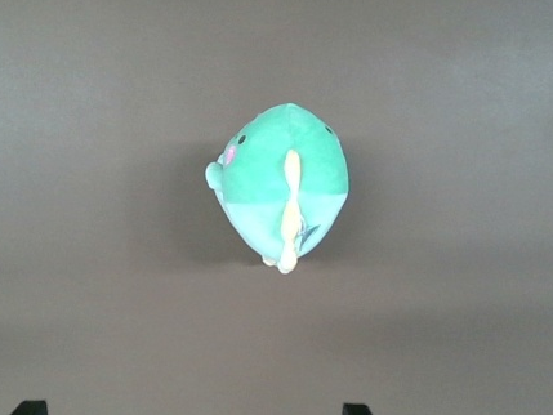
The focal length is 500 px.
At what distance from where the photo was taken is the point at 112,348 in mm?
559

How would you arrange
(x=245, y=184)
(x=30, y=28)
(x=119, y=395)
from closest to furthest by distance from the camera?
(x=245, y=184) → (x=30, y=28) → (x=119, y=395)

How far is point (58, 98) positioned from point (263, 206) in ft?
0.962

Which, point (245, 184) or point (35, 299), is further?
point (35, 299)

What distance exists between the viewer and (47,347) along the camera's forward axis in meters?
0.553

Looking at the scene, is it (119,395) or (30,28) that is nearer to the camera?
(30,28)

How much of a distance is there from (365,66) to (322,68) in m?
0.046

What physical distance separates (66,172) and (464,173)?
44.0 cm

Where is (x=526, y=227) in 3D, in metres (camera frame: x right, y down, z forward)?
(0.279, 0.023, 0.583)

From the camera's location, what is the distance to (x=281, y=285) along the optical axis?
568 millimetres

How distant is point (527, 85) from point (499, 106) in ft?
0.119

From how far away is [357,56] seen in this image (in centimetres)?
55.0

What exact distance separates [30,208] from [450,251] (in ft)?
1.560

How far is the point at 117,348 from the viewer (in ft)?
1.837

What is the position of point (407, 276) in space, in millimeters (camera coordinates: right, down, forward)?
(148, 79, 578)

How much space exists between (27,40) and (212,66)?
199 mm

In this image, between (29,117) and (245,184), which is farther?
(29,117)

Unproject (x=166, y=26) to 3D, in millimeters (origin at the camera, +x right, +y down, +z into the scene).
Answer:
(-117, -192, 531)

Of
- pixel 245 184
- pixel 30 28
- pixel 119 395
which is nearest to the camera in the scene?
pixel 245 184

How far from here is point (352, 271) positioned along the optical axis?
22.55 inches

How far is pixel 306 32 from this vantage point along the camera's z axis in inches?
21.39

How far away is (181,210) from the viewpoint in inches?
21.68

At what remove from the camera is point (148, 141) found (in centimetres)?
54.0
